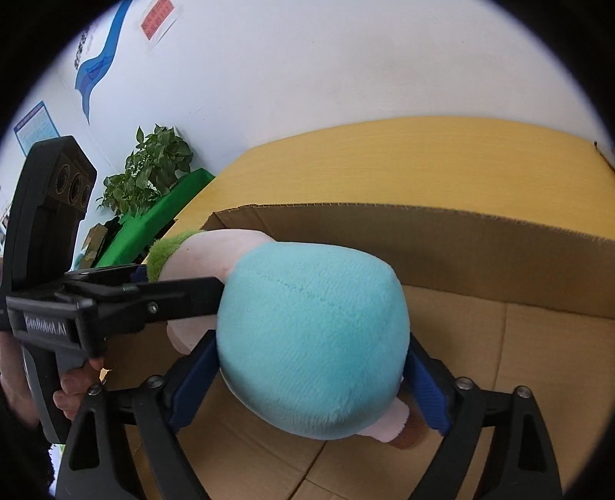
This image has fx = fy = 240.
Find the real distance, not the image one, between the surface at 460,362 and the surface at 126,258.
1.046 metres

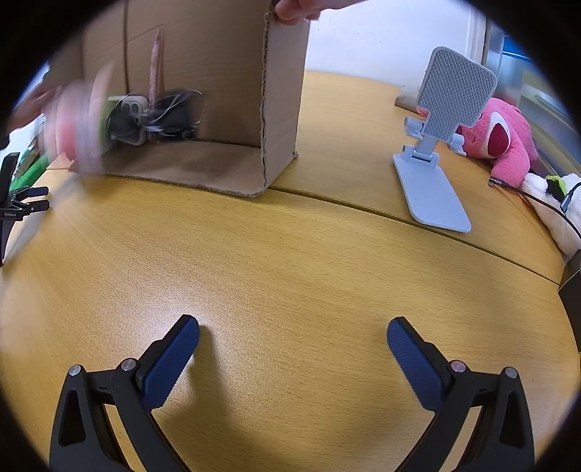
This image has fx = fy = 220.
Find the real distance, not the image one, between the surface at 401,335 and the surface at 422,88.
0.189 metres

